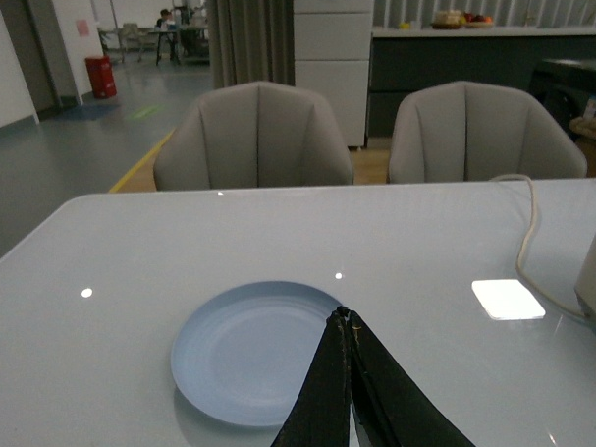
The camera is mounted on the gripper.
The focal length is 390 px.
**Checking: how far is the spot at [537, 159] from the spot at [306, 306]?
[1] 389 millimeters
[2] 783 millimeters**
2

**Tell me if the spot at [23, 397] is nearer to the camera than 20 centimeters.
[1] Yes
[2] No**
2

